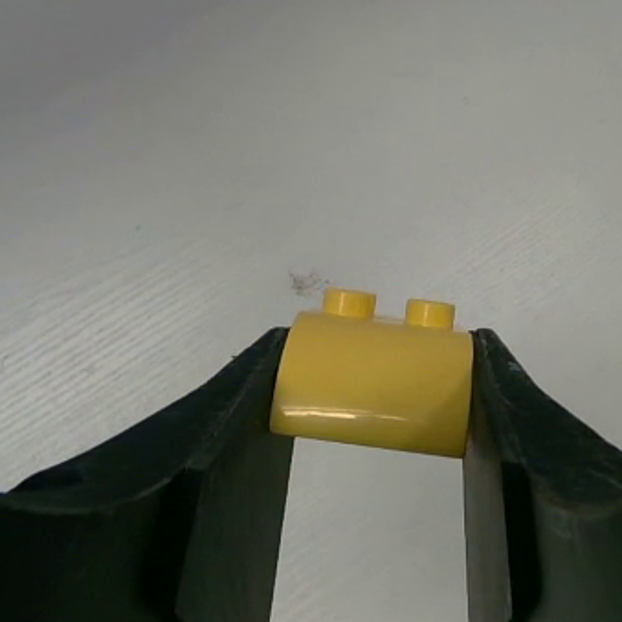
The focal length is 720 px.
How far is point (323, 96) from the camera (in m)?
0.394
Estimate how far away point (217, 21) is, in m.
0.391
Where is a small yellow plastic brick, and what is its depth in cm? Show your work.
Position in the image: (366, 380)
Edge pixels: (366, 445), (382, 320)
Size in the image = √((382 − 366)² + (445 − 320)²) = 126 px
Actual size ≈ 2.2 cm
Distance from the camera = focal length × actual size / size in the image = 720 × 2.2 / 126 = 12.6 cm
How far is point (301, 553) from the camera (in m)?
0.342
